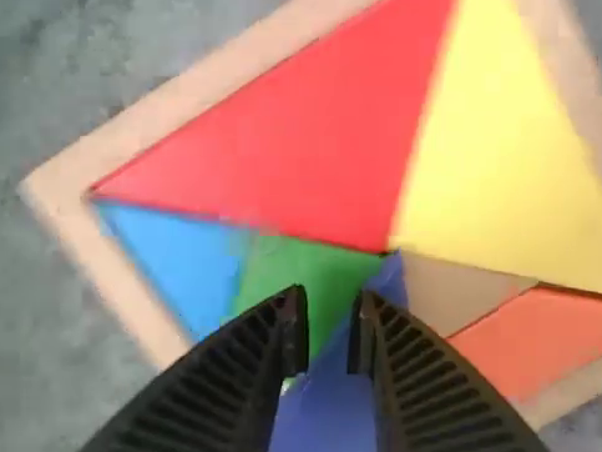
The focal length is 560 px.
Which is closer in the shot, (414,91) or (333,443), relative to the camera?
(414,91)

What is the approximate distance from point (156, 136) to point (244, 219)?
2.6cm

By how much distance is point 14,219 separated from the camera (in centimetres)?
13.8

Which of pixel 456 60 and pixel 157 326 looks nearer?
pixel 456 60

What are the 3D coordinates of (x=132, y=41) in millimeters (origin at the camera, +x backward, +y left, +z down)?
(-126, 36, -40)

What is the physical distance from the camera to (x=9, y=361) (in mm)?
149

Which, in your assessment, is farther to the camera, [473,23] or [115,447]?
[473,23]

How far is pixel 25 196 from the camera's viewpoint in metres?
0.137

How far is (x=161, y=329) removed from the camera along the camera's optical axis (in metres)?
0.140

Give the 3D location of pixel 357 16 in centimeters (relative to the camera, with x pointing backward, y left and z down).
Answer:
(-11.8, -1.2, -4.4)

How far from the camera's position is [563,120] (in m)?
0.122

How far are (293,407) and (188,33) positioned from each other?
9.0 cm

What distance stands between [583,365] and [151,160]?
0.117 metres

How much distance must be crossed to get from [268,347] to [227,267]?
0.108ft

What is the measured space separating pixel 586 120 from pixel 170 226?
0.098 metres

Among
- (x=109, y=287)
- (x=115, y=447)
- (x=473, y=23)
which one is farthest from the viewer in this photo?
(x=109, y=287)

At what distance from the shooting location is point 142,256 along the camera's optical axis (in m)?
0.135

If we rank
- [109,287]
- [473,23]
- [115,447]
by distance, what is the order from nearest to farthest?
[115,447] → [473,23] → [109,287]

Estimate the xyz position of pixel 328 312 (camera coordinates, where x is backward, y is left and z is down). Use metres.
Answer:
(-0.136, -0.007, 0.021)

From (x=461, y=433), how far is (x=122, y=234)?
8.7cm

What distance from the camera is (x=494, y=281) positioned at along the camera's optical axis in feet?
0.434

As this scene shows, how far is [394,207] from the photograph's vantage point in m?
0.129

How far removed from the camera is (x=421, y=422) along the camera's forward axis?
8.7 centimetres
